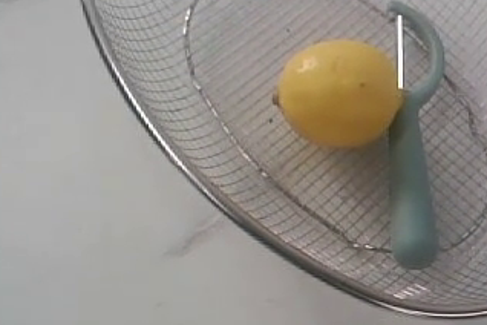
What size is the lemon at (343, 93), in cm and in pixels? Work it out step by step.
True size ≈ 6.5 cm
Endpoints: (276, 93), (402, 93)
Size in pixels = 402 − 276 = 126 px
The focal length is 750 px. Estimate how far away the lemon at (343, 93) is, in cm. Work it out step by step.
Distance = focal length × true size / size in pixels = 750 × 6.5 / 126 = 38.7 cm
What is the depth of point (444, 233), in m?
0.413
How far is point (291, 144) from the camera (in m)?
0.424
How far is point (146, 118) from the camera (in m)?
0.350
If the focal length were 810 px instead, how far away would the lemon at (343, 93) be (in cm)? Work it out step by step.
Distance = focal length × true size / size in pixels = 810 × 6.5 / 126 = 41.8 cm
